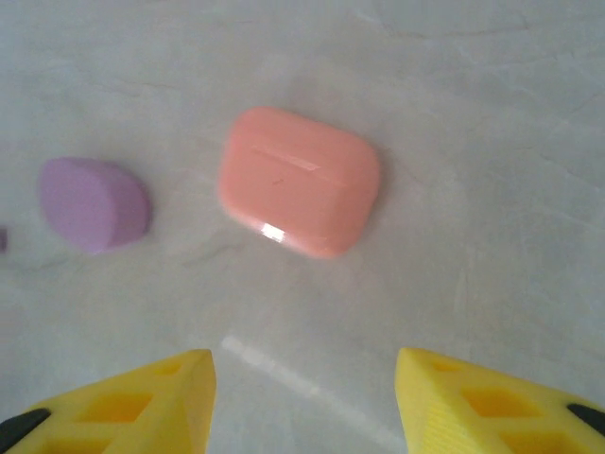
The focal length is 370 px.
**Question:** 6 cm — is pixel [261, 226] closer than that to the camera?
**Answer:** nope

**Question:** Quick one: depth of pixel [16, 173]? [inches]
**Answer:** 9 in

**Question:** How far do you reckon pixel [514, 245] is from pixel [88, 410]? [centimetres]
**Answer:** 12 cm

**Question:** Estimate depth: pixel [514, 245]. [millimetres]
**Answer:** 116 mm

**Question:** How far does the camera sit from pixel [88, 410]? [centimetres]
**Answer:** 7 cm

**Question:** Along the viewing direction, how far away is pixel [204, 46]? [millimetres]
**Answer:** 158 mm

